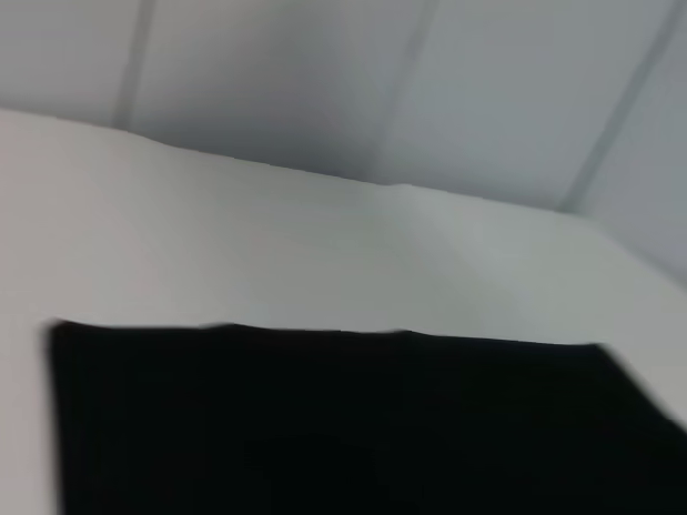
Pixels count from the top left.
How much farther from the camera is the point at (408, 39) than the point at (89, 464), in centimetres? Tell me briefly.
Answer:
I'd say 50.7 cm.
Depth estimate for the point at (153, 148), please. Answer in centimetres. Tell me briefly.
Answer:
I'd say 73.6 cm.
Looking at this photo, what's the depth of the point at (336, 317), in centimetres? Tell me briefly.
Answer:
54.9 cm, roughly.
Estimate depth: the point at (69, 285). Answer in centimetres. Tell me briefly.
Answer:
Its depth is about 45.5 cm.
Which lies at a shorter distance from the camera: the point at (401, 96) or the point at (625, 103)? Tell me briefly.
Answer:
The point at (401, 96), it seems.
